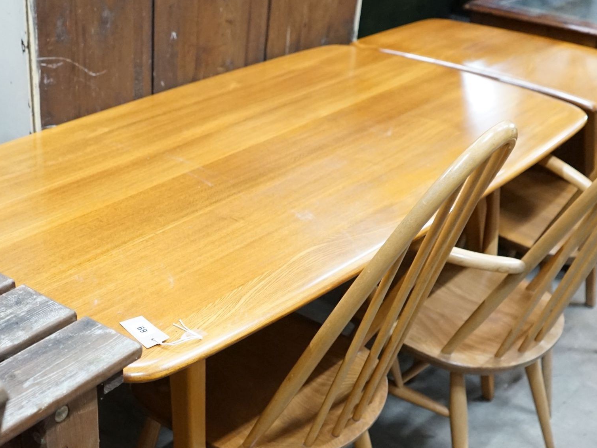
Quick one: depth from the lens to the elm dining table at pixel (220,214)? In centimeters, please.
230.8 centimeters.
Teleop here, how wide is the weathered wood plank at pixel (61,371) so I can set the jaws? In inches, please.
3.5 inches.
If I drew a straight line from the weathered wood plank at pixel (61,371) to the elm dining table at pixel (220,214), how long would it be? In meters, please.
0.608 meters.
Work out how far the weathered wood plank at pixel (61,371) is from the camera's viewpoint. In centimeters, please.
178.7 centimeters.
